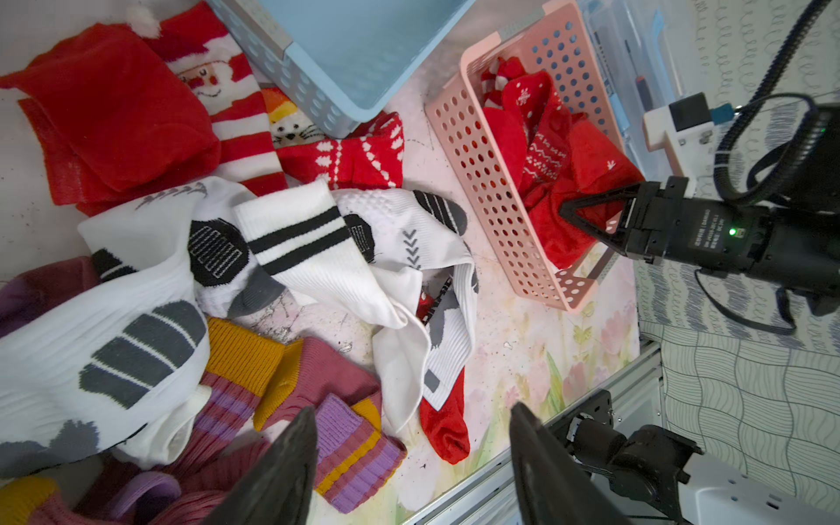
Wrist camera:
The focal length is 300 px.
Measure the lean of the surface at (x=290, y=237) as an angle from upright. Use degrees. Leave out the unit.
69
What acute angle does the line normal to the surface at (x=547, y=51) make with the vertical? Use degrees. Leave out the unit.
85
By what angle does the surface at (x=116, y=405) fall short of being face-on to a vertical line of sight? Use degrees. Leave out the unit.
25
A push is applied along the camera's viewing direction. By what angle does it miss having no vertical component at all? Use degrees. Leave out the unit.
60
